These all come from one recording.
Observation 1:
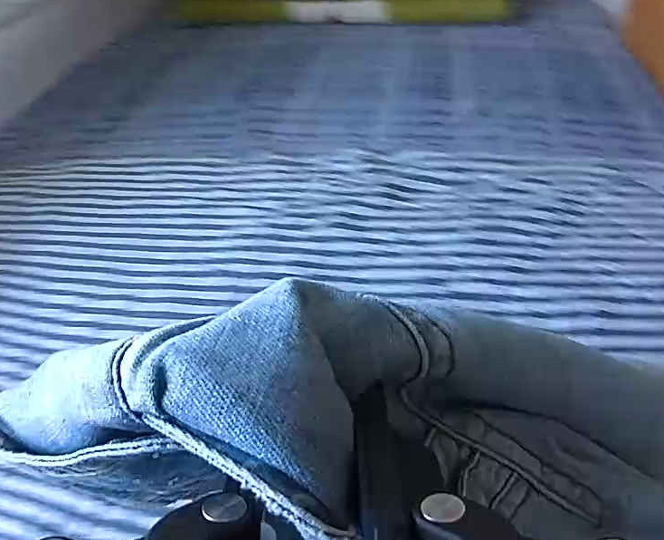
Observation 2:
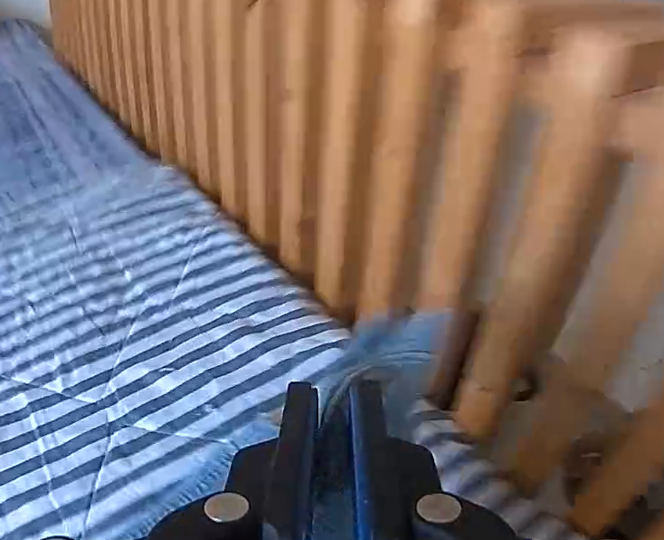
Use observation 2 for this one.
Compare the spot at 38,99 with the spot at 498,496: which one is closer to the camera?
The spot at 498,496 is the nearer one.
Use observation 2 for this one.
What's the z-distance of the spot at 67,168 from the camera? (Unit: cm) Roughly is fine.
Close to 57 centimeters.
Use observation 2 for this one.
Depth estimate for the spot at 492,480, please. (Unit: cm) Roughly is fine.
Around 32 centimeters.
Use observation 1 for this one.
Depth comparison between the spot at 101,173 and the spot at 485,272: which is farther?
The farther one is the spot at 101,173.
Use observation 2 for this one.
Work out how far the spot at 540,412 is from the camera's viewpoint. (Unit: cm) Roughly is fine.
Maybe 32 centimeters.
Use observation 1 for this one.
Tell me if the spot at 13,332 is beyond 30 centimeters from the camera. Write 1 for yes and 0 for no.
1
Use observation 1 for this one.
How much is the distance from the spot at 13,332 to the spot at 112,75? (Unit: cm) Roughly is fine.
Estimated: 80 centimeters.
